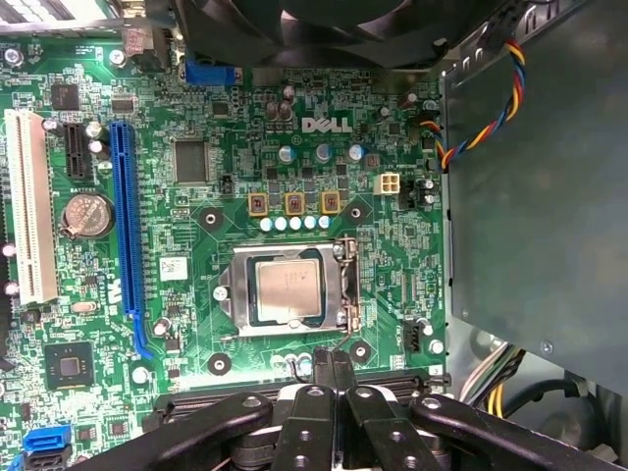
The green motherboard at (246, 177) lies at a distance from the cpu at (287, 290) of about 0.062 meters.
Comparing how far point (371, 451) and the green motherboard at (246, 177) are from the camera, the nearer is point (371, 451).
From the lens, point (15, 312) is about 0.185 meters away.
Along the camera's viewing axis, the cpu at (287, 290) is 0.199 meters out.
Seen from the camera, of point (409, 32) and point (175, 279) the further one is point (175, 279).
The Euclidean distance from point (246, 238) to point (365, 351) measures 0.089 meters.
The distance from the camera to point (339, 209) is 0.199 meters.
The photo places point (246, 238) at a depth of 0.201 meters.
